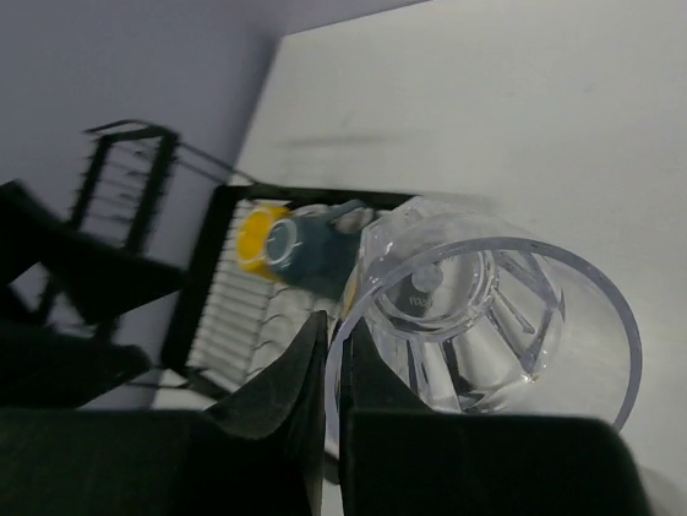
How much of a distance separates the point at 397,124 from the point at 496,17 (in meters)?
0.165

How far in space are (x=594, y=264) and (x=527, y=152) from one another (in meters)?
0.136

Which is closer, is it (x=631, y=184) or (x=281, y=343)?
(x=631, y=184)

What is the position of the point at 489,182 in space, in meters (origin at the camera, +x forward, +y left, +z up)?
(0.497, -0.151, 0.079)

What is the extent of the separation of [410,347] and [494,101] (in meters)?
0.461

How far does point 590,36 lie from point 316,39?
1.500 feet

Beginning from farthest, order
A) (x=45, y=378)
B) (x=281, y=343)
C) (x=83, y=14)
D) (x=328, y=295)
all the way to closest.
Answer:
(x=83, y=14)
(x=281, y=343)
(x=328, y=295)
(x=45, y=378)

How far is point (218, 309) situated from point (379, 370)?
2.253 ft

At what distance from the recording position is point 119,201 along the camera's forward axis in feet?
2.052

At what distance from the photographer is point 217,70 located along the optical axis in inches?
33.39

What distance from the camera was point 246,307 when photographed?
702mm

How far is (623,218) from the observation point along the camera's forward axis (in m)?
0.398

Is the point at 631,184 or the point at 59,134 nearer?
the point at 631,184

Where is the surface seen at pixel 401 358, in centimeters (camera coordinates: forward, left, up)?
(12.8, -1.5, -2.7)

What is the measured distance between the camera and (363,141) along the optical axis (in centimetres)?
64.7

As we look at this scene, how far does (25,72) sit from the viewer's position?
66.0 centimetres

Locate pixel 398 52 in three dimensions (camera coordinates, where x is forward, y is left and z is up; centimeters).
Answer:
(64.8, -7.5, 27.8)

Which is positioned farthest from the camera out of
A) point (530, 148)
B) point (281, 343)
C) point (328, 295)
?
point (281, 343)

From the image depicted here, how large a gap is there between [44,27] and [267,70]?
1.201 ft

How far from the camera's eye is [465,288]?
0.442 feet

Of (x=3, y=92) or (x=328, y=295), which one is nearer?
(x=328, y=295)

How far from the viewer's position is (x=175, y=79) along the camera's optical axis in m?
0.801

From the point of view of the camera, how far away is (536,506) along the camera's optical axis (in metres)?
0.029
